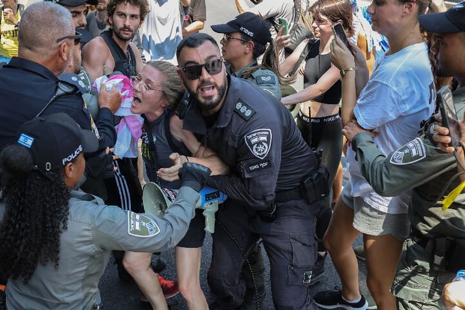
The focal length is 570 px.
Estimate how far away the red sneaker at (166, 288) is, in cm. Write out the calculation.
Edge pixels: (141, 294), (178, 294)
Real span across the line of sight ≈ 26.9 cm
Apparent span = 178 − 141 = 37 px
Depth = focal length × real span ÷ apparent span = 570 × 26.9 ÷ 37 = 414.4 cm
